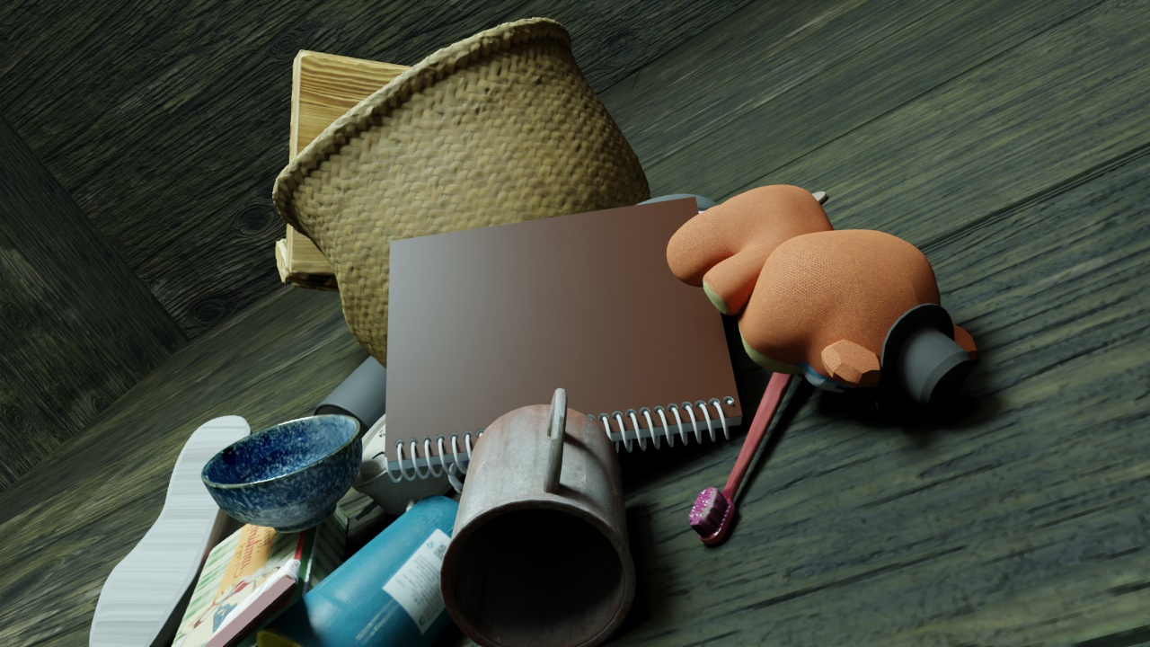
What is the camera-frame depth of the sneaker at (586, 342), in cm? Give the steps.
Edge pixels: (432, 368), (720, 315)
True size across the line of sight ≈ 19.9 cm
Size in pixels = √((720 − 432)² + (368 − 315)²) = 293 px
Focal length ≈ 820 px
Distance = focal length × true size / size in pixels = 820 × 19.9 / 293 = 55.7 cm
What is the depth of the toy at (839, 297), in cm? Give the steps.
Edge pixels: (679, 228), (966, 375)
True size across the line of sight ≈ 17.1 cm
Size in pixels = √((966 − 679)² + (375 − 228)²) = 322 px
Distance = focal length × true size / size in pixels = 820 × 17.1 / 322 = 43.5 cm
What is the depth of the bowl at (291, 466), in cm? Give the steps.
Edge pixels: (210, 495), (361, 440)
True size across the line of sight ≈ 11.9 cm
Size in pixels = √((361 − 210)² + (495 − 440)²) = 161 px
Distance = focal length × true size / size in pixels = 820 × 11.9 / 161 = 60.6 cm
